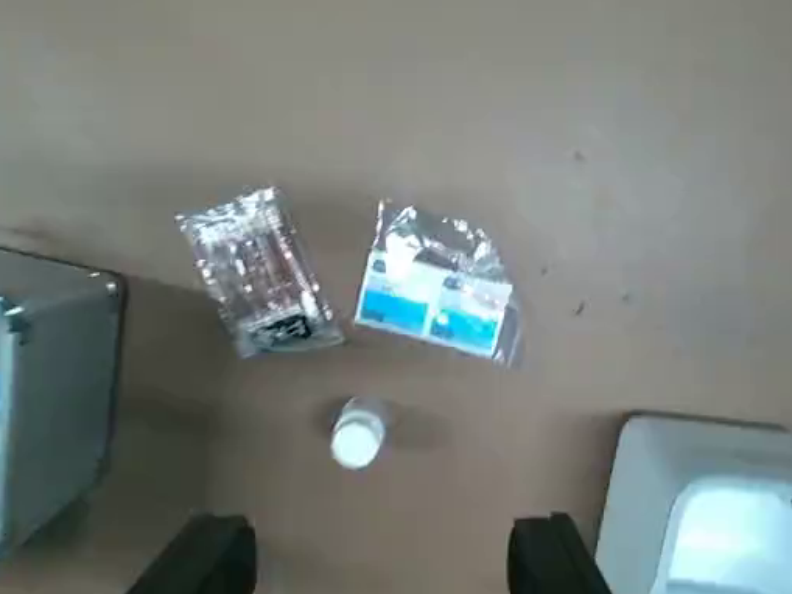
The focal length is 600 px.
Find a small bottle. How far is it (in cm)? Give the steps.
Pixel: (360, 428)
Opposite edges: (333, 433), (385, 433)
Size in the image = 385 - 333 = 52 px
True size ≈ 3.4 cm
Distance = focal length × true size / size in the image = 600 × 3.4 / 52 = 39.2 cm
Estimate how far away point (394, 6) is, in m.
0.381
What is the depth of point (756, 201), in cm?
40.2
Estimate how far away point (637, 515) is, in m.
0.376
